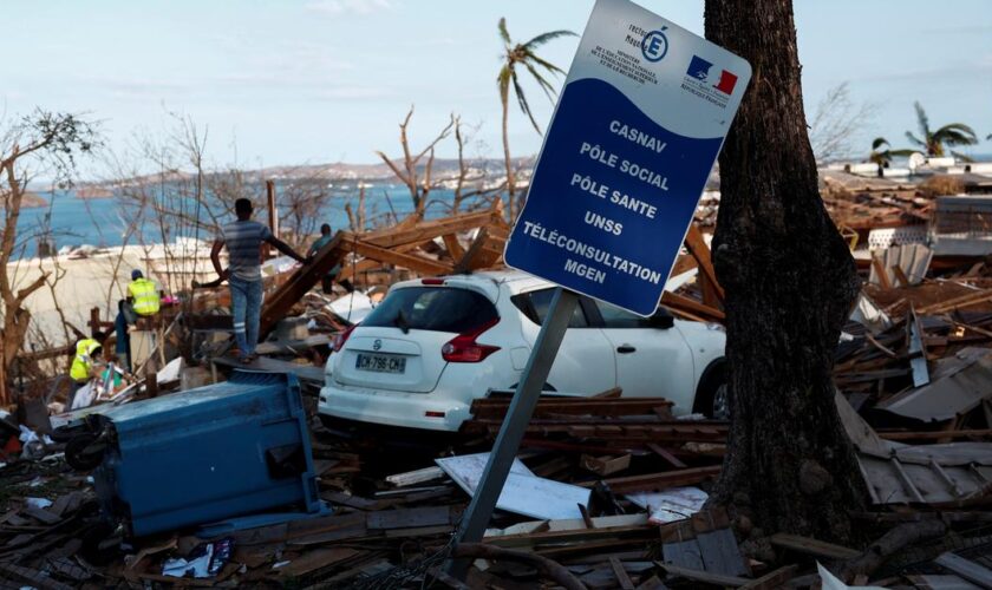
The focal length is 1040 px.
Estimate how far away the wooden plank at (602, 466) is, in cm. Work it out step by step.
Opposite edges: (580, 465), (630, 464)
True size ~ 37.0 cm
Size in pixels = sqrt((630 - 580)**2 + (465 - 464)**2) = 50 px
Distance = focal length * true size / size in pixels = 1040 * 37.0 / 50 = 769.6 cm
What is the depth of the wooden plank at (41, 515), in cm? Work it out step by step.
Opposite edges: (23, 508), (58, 521)
True size ~ 29.9 cm
Size in pixels = sqrt((58 - 23)**2 + (521 - 508)**2) = 37 px
Distance = focal length * true size / size in pixels = 1040 * 29.9 / 37 = 840.4 cm
